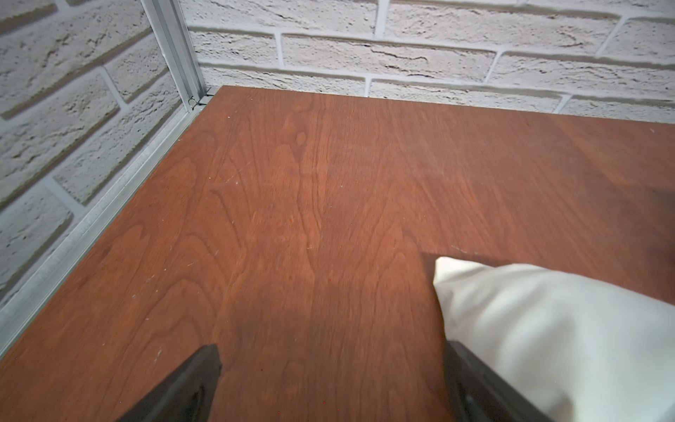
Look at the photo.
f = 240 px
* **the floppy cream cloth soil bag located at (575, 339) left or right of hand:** Right.
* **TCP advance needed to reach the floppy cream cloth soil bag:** 12 millimeters.
